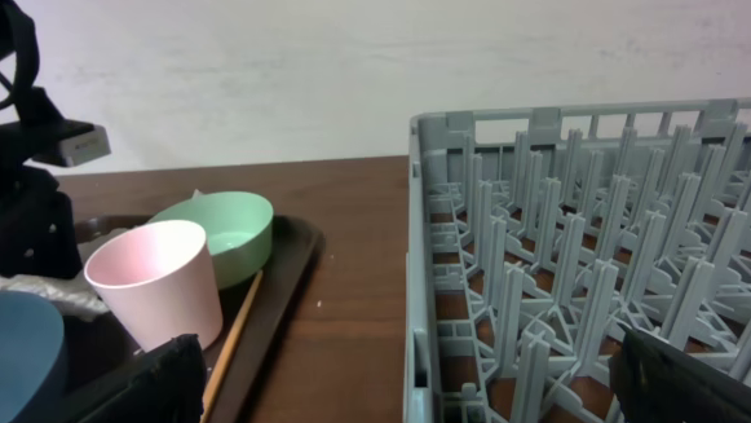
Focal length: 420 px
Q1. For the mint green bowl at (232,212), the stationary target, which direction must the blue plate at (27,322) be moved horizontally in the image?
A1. Right.

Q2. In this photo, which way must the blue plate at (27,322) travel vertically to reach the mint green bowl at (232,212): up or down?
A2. Up.

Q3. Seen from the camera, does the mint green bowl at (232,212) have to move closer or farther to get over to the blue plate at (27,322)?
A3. Closer.

